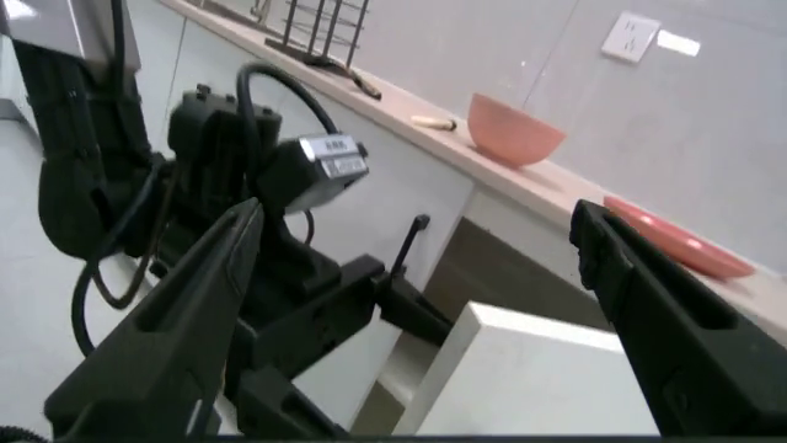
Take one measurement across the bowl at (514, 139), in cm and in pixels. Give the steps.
Physical span ≈ 12.2 cm
Edge pixels: (469, 117), (548, 155)
Span in the image = √((548 - 469)² + (155 - 117)²) = 88 px
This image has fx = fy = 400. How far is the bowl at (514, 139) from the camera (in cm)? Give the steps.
Distance from the camera = focal length · physical span / span in the image = 400 · 12.2 / 88 = 55.5 cm
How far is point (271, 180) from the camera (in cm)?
19.1
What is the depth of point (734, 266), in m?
0.40
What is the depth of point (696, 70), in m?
0.81
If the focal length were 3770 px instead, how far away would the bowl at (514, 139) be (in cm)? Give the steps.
Distance from the camera = focal length · physical span / span in the image = 3770 · 12.2 / 88 = 522.7 cm
